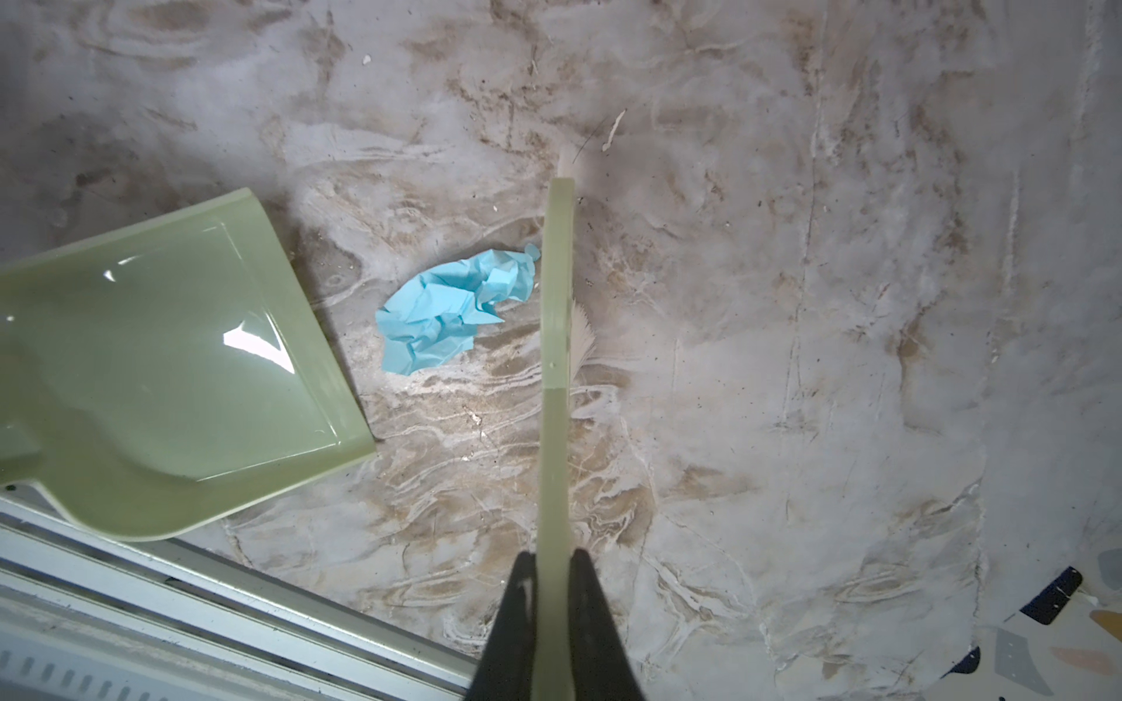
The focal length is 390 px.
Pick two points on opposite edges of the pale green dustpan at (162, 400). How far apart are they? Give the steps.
True size ≈ 13.0 cm
Opposite edges: (98, 236), (209, 519)
Apparent size = √((209 − 98)² + (519 − 236)²) = 304 px
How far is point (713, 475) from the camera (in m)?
0.253
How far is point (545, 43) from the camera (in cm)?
17.2
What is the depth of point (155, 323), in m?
0.179
